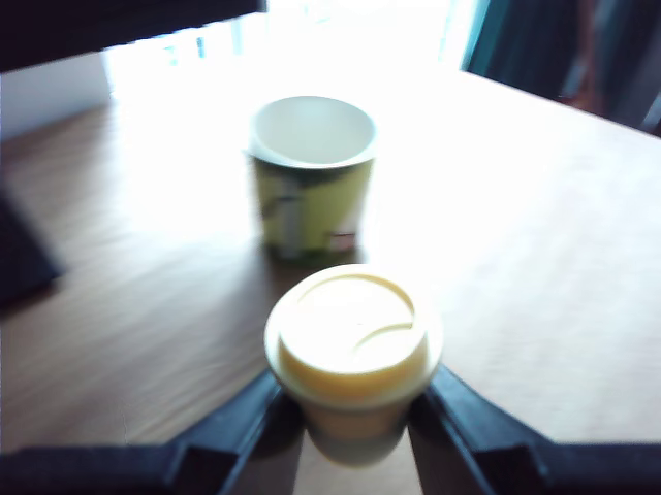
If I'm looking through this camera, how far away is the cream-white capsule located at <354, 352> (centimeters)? 8.8
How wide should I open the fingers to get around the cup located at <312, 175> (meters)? 0.063
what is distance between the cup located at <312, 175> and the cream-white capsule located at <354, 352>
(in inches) 6.4
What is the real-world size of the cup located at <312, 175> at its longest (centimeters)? 10.0
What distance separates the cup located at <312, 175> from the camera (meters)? 0.239
